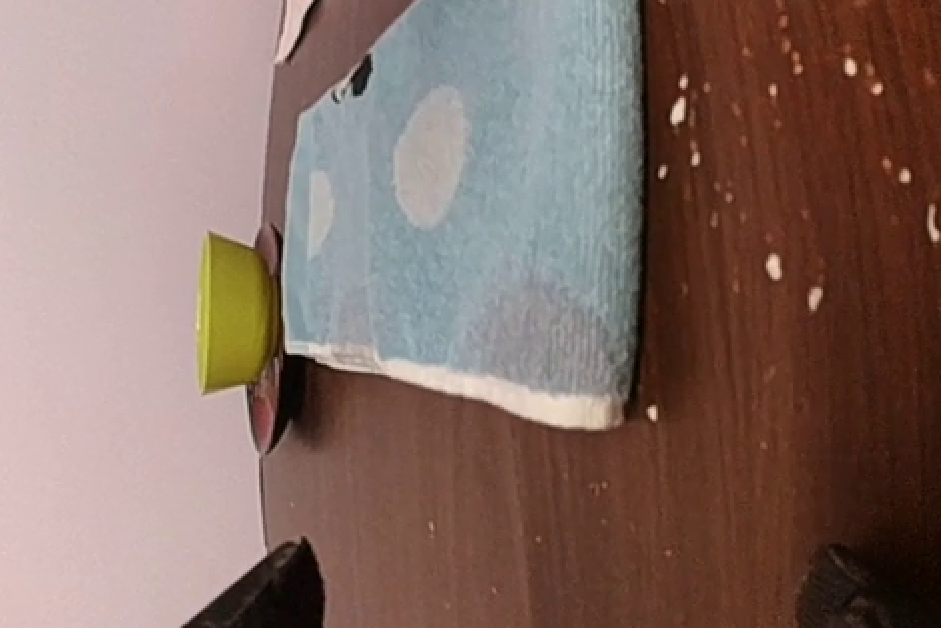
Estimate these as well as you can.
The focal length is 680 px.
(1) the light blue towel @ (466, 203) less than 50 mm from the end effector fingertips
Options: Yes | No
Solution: No
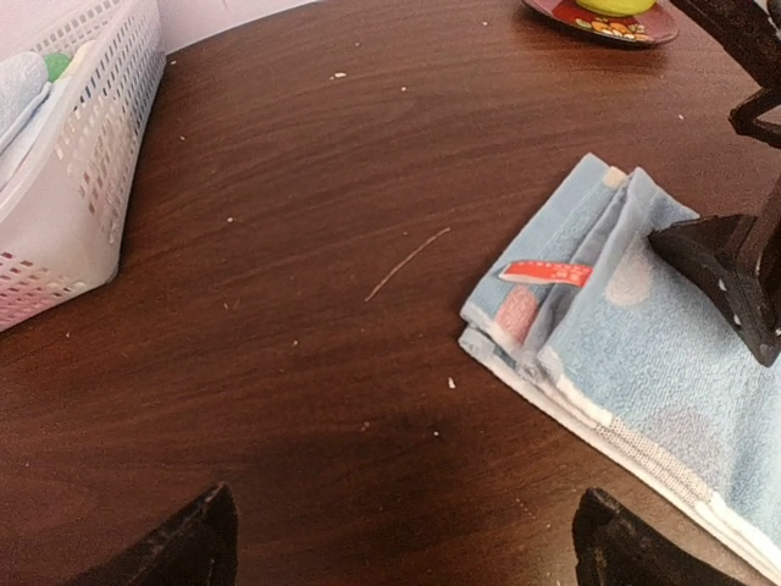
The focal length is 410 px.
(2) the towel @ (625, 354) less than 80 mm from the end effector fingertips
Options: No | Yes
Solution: No
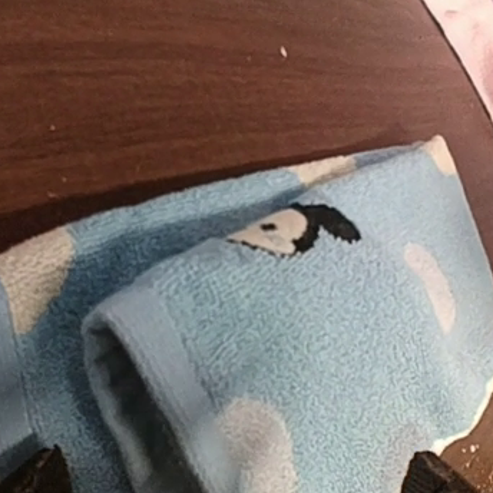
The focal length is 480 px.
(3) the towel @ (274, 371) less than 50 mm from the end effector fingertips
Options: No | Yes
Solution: Yes
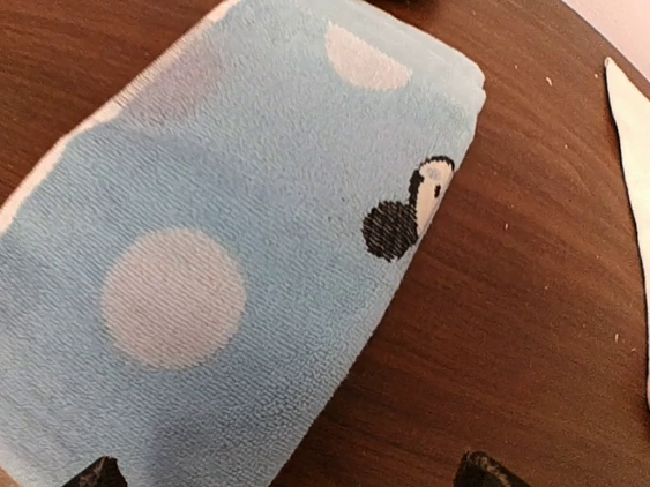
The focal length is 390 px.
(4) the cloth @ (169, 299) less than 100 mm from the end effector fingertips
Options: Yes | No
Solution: Yes
